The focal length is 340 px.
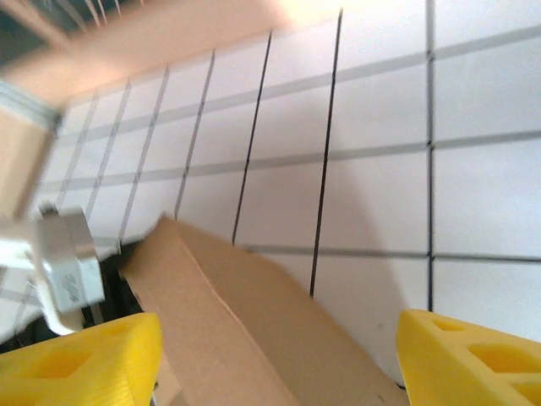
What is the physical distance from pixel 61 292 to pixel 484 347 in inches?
7.32

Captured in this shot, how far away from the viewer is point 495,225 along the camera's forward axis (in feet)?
0.832

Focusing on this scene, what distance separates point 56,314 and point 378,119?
30.9 cm

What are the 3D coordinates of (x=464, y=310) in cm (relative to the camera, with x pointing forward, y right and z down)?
(24.5, 14.4, 7.7)

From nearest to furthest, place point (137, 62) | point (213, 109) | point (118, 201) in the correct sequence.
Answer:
point (213, 109)
point (118, 201)
point (137, 62)

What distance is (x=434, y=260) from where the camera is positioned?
0.267m

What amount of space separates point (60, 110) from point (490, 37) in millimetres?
810

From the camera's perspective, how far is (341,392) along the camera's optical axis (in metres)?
0.171

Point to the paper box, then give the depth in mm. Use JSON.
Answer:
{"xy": [246, 339], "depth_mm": 157}

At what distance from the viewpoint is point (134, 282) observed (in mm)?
210

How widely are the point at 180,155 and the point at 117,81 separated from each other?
0.267 m

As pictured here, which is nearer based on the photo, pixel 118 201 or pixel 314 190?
pixel 314 190

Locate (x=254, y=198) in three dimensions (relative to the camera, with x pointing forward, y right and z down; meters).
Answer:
(0.378, -0.018, -0.009)

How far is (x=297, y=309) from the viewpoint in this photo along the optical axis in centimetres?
24.4

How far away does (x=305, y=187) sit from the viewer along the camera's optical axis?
1.146 ft

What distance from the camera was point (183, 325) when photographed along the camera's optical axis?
0.177 meters

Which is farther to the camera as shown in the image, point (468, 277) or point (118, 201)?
point (118, 201)

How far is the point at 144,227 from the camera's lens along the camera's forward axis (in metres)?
0.454
